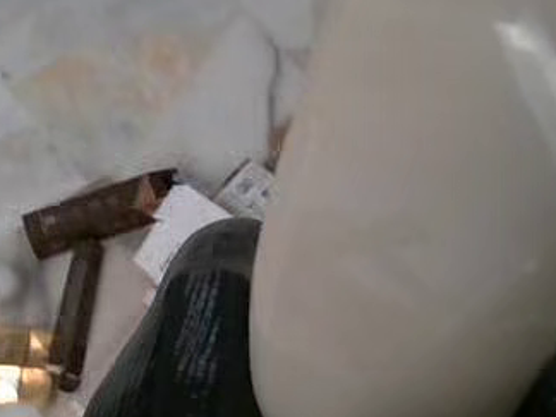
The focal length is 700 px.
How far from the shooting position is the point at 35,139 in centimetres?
93.4

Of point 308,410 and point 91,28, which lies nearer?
point 308,410

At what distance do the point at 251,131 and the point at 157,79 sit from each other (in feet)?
0.532

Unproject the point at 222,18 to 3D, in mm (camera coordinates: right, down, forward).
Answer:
(-86, -287, 1059)

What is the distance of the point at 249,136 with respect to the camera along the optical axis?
95.2 centimetres

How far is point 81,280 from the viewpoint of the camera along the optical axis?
81.5 centimetres

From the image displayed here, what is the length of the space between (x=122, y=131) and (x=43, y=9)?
27.0 centimetres

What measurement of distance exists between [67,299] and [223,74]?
1.304 feet

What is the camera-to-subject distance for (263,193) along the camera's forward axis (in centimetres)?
85.9

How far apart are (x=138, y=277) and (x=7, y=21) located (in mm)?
480

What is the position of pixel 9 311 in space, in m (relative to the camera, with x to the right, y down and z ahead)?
(-0.323, 0.124, 0.812)

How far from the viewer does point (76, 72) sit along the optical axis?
3.262 feet

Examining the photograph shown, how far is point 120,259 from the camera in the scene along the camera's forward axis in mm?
856

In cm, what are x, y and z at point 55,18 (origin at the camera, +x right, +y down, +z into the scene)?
(-33.9, -28.9, 104.6)

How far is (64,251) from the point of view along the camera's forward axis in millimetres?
841

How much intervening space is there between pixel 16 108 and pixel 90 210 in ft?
0.769

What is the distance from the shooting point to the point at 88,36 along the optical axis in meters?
1.029

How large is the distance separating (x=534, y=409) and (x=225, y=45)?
1009mm

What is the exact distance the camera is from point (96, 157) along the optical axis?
0.925m
